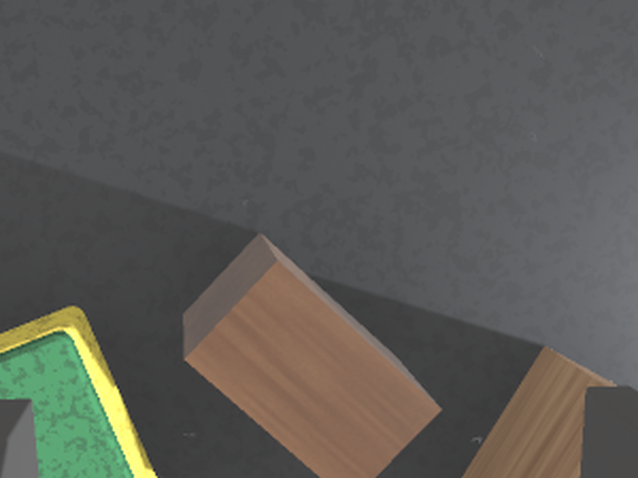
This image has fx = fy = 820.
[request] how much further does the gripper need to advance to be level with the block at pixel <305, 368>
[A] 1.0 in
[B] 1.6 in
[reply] B
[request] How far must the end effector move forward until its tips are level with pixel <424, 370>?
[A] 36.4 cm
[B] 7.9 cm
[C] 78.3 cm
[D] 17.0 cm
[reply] B
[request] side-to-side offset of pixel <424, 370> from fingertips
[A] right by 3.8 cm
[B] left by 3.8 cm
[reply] A
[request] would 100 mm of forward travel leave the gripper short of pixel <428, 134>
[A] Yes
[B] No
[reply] B
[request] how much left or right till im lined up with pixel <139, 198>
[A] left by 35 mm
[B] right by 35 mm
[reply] A
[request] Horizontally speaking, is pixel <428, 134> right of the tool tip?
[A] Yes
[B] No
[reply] A
